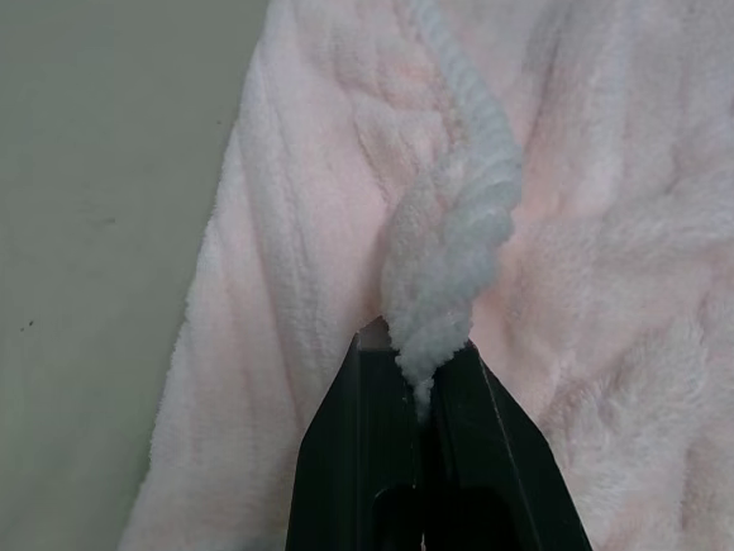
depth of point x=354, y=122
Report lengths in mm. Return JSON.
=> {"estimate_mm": 123}
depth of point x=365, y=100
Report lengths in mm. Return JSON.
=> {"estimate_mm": 126}
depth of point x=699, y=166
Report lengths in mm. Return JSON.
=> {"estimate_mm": 106}
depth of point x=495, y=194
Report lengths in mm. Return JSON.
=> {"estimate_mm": 101}
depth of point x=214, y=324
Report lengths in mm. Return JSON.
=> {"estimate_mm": 112}
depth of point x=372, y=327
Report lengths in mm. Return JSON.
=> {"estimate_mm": 78}
